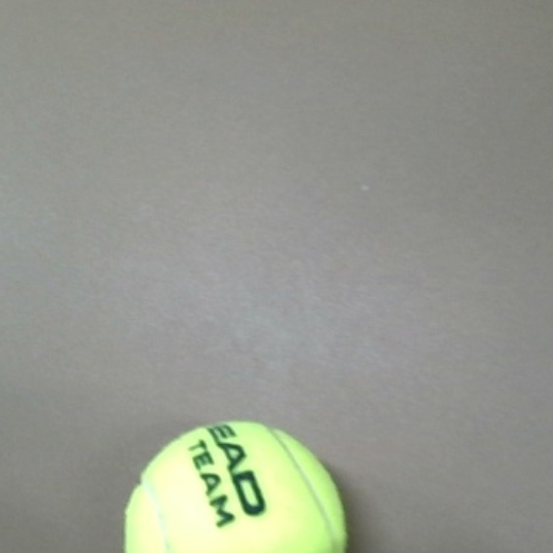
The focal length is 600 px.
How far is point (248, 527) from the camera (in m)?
0.168
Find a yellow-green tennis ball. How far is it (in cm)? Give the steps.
Position in the image: (233, 513)
Edges: (125, 536), (345, 536)
Apparent span = 345 − 125 = 220 px
Physical span ≈ 6.7 cm
Distance from the camera = focal length × physical span ÷ apparent span = 600 × 6.7 ÷ 220 = 18.3 cm
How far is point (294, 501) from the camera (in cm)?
17.6
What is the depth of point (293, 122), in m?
0.234
